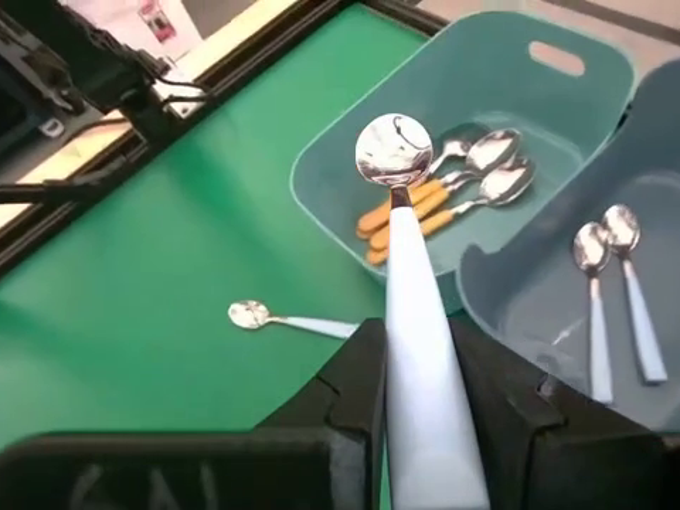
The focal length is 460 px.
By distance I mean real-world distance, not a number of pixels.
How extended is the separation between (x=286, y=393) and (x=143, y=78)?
0.458 m

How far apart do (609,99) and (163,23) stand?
7.030ft

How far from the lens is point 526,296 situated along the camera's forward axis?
396mm

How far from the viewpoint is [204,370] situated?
0.475 metres

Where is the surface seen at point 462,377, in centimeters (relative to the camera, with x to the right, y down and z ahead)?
(2.3, 2.3, 8.5)

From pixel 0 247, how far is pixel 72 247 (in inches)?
4.76

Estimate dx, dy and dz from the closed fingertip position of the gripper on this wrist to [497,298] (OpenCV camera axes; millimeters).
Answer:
(119, 18, 279)

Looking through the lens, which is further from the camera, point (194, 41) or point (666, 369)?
point (194, 41)

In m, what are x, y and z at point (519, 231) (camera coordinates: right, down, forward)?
(0.141, -0.018, 0.351)

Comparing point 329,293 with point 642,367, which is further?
point 329,293

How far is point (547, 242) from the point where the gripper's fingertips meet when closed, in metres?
0.326

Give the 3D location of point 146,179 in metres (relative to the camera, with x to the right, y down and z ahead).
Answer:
(-0.272, -0.107, 0.667)

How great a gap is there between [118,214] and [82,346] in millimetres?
190

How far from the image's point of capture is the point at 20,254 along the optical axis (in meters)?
0.662

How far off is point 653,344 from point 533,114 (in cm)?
26.6

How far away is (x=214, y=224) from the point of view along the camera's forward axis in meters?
0.576

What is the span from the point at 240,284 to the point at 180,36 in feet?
6.588

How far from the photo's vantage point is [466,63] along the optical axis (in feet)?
1.532

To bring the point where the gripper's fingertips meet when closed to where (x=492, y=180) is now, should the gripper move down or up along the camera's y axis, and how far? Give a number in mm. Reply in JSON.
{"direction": "up", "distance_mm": 94}

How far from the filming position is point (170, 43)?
211.6 centimetres

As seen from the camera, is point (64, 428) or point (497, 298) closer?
point (497, 298)

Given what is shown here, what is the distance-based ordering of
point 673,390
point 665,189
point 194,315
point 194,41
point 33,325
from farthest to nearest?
point 194,41
point 33,325
point 194,315
point 665,189
point 673,390

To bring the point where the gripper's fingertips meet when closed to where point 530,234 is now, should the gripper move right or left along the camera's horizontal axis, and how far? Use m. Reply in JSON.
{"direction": "right", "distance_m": 0.137}

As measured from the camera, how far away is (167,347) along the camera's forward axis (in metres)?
0.504

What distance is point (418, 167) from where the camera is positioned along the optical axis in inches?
7.03

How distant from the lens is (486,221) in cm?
44.7

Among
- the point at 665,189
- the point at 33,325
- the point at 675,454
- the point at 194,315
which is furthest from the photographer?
the point at 33,325
